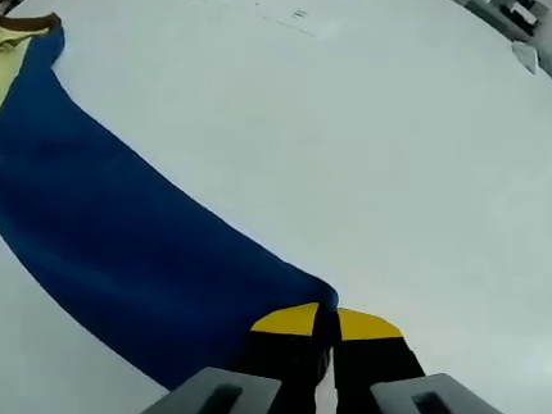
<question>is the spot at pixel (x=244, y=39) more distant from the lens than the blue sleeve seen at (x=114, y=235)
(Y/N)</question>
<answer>Y</answer>
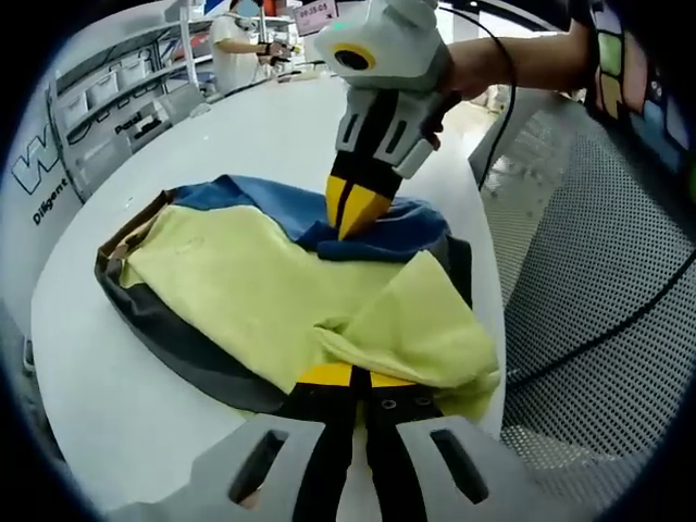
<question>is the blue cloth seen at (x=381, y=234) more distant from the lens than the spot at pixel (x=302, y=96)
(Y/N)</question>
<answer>N</answer>
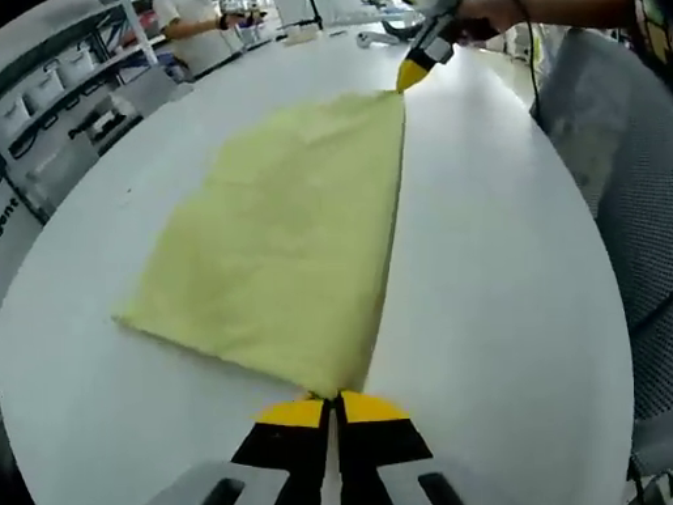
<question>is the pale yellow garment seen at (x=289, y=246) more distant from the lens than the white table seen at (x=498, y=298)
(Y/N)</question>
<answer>Y</answer>
